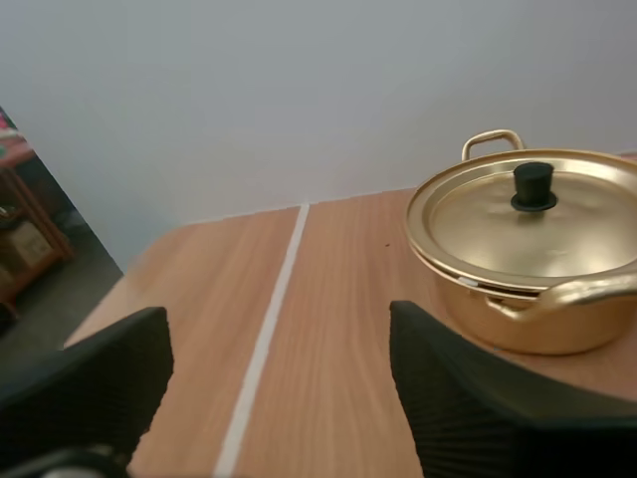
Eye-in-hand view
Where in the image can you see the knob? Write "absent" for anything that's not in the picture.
<533, 186>
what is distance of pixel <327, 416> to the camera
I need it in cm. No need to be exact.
25 cm
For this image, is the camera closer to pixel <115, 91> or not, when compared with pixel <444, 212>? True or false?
False
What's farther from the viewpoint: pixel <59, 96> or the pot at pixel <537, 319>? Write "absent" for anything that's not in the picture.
Pixel <59, 96>
